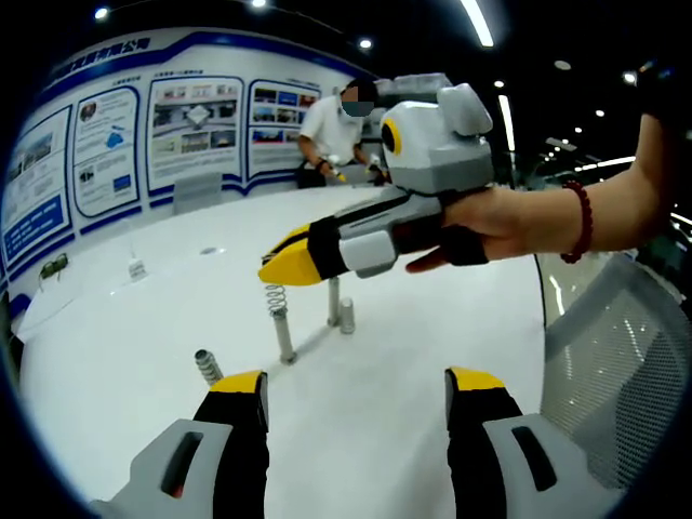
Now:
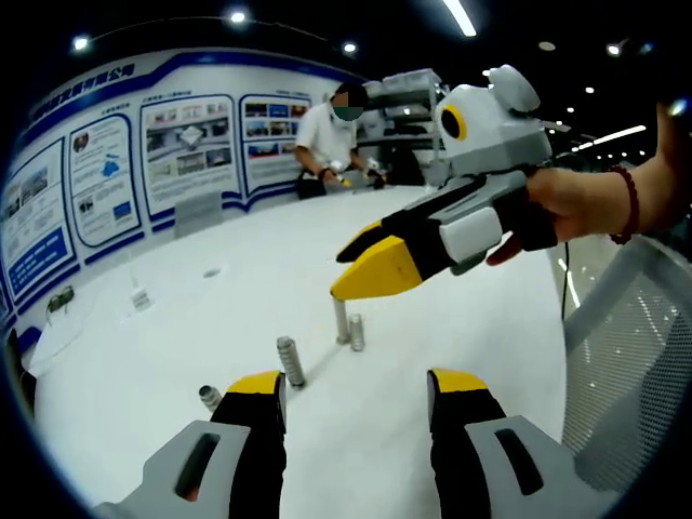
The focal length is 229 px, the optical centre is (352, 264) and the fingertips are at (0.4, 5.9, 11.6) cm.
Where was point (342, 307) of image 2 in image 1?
[336, 291]
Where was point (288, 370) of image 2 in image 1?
[280, 344]
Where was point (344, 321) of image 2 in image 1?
[336, 304]
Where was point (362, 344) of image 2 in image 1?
[352, 327]
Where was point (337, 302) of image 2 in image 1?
[332, 285]
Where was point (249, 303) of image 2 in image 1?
[243, 281]
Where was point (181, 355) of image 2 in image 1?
[174, 324]
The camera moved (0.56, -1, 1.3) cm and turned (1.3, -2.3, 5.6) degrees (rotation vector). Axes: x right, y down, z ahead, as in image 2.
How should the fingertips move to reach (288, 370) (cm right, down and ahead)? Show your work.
Same point in image 1: (280, 344)
Lens distortion: too large to triangulate
Depth: about 17.7 cm
Right of the camera: about -5.5 cm
Down from the camera: about 9.1 cm
From the fingertips = (right, down, depth) - fingertips = (-5.5, 9.1, 17.7) - (0.4, 5.9, 11.6) = (-5.9, 3.2, 6.1) cm
If I closed now, would that point be between the fingertips? no
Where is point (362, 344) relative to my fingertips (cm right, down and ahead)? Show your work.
Same point in image 1: (352, 327)
Lens distortion: too large to triangulate
Depth: about 23.2 cm
Right of the camera: about 1.1 cm
Down from the camera: about 8.4 cm
From the fingertips = (right, down, depth) - fingertips = (1.1, 8.4, 23.2) - (0.4, 5.9, 11.6) = (0.7, 2.5, 11.6) cm
If I closed now, would that point be between the fingertips? no
